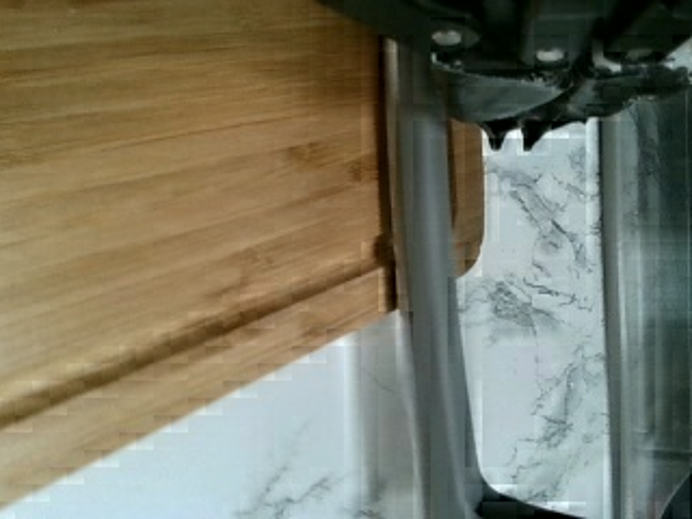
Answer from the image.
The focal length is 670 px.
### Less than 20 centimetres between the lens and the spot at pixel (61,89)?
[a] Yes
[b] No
[a]

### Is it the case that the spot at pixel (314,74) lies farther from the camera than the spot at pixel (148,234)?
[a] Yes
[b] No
[a]

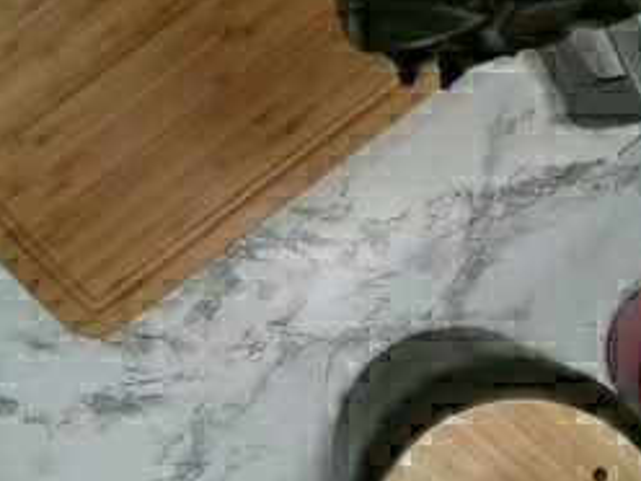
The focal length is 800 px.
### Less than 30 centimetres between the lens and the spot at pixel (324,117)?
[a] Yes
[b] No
[b]

